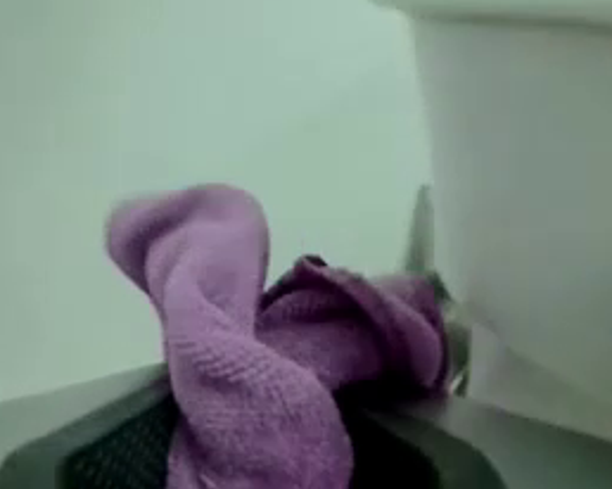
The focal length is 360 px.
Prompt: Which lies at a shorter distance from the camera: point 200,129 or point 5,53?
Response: Pretty sure it's point 5,53.

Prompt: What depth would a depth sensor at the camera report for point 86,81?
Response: Point 86,81 sits about 20.7 cm away.

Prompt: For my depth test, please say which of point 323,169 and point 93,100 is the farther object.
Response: It would be point 323,169.

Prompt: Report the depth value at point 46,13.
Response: It's 17.1 cm away.

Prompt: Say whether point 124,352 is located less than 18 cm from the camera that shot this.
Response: no

